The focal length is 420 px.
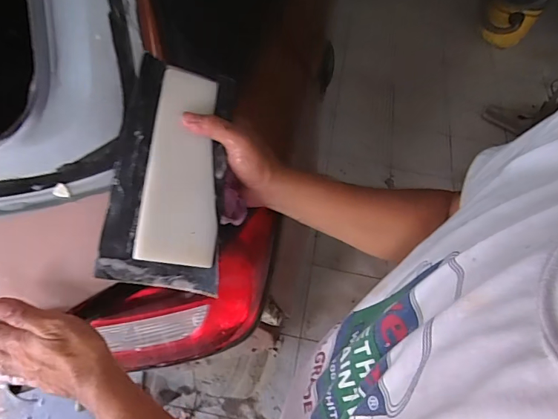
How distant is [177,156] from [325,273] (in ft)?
3.87

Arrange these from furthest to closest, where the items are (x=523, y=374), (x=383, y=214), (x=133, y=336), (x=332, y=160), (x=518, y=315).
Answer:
1. (x=332, y=160)
2. (x=133, y=336)
3. (x=383, y=214)
4. (x=518, y=315)
5. (x=523, y=374)

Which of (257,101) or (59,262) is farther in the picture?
(257,101)

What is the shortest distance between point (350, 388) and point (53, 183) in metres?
0.37

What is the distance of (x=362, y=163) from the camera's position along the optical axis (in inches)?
75.33

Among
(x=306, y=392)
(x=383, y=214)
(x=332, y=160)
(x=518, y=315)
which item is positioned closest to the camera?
(x=518, y=315)

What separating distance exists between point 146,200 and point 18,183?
148 mm

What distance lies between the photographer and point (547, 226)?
0.23 meters

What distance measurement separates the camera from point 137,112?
0.42 meters

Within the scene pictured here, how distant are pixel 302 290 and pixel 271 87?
82.8cm

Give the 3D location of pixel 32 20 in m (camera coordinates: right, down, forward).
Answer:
(-0.248, -0.190, 0.424)

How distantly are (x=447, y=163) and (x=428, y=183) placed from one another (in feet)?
0.62

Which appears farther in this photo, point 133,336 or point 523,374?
point 133,336

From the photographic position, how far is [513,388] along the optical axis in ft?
0.58

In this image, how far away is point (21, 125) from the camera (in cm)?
43.2

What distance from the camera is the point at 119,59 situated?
0.45 metres

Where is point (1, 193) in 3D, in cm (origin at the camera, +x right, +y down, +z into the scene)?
(-29.4, -1.7, 44.6)

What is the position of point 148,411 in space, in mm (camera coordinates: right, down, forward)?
(-124, 191, 398)

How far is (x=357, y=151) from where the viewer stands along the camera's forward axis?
1.92 metres

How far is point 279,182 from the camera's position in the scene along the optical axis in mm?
462

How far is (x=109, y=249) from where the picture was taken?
420mm

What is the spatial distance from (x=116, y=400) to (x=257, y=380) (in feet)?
2.25

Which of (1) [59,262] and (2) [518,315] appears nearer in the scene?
(2) [518,315]
